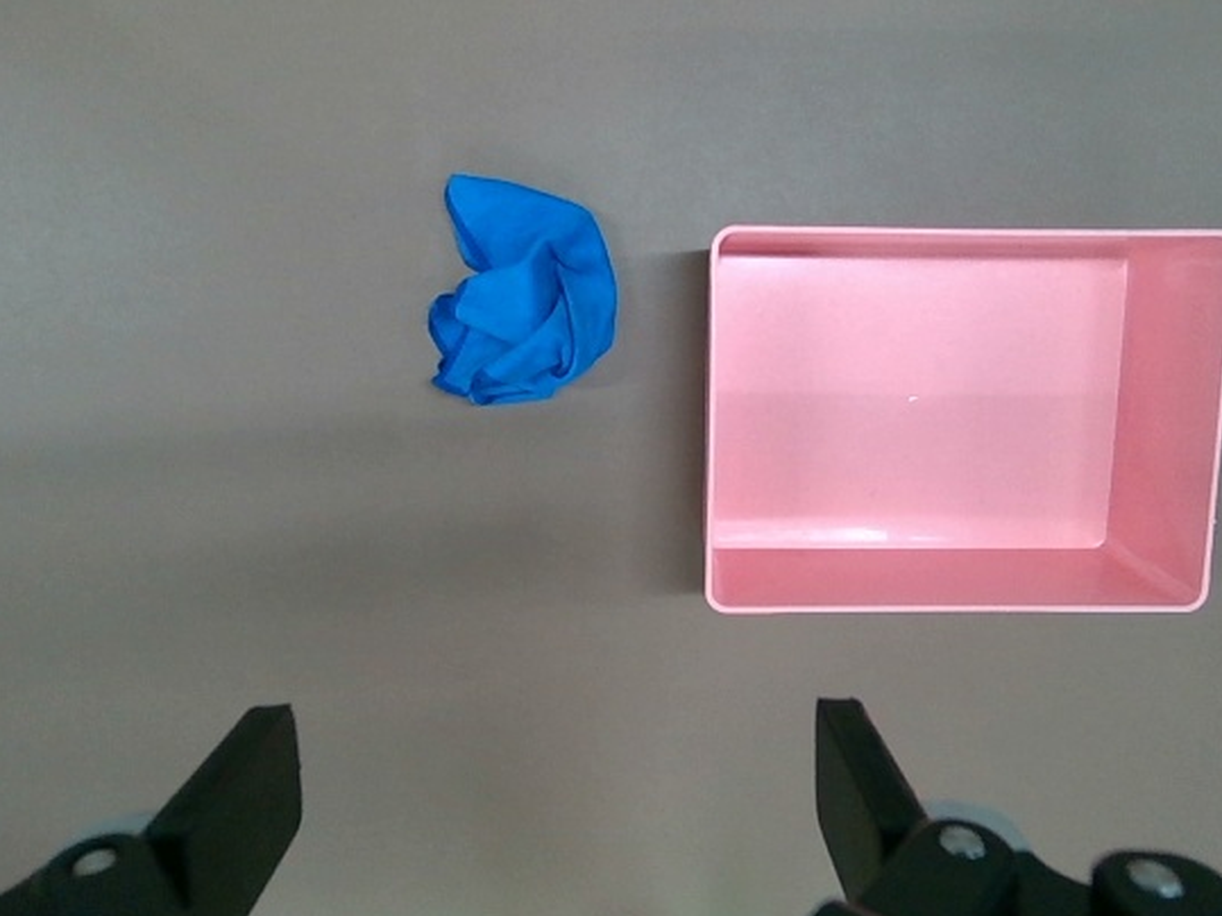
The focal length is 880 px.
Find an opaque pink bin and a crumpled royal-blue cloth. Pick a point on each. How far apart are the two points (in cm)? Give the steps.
Opaque pink bin: at (1168, 416), depth ≈ 59.0 cm
Crumpled royal-blue cloth: at (527, 289), depth ≈ 59.4 cm
Gap in the image plane ≈ 44.3 cm
Depth gap = 59.4 − 59.0 = 0.4 cm
Straight-line distance = √(gap in the image plane² + depth gap²) = √(44.3² + 0.4²) = 44.3 cm
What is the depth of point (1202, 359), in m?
0.558
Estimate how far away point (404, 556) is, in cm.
65.9
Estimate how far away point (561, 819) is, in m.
0.688
